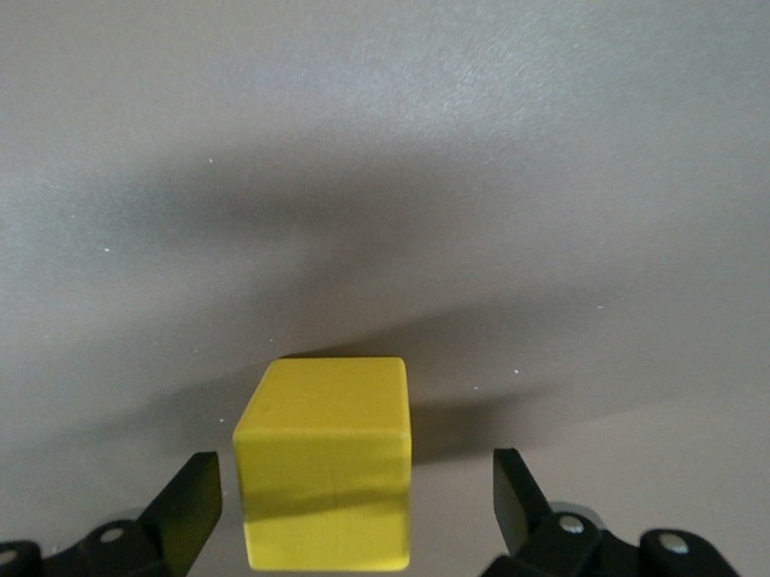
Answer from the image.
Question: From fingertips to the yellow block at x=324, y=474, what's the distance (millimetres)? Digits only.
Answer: 32

